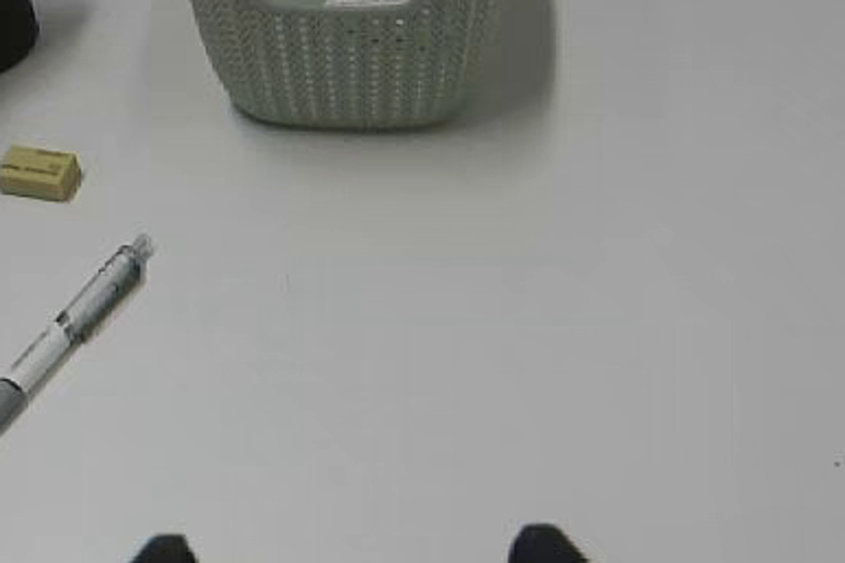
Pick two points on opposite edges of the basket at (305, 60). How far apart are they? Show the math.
Actual size ≈ 13.3 cm
Opposite edges: (195, 17), (495, 17)
Size in pixels = 495 − 195 = 300 px
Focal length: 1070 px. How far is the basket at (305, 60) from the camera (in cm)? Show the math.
Distance = focal length × actual size ÷ size in pixels = 1070 × 13.3 ÷ 300 = 47.4 cm
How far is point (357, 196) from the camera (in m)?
0.492
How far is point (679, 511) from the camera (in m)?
0.387
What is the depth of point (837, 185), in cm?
48.9
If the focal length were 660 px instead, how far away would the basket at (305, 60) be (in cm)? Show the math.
Distance = focal length × actual size ÷ size in pixels = 660 × 13.3 ÷ 300 = 29.3 cm
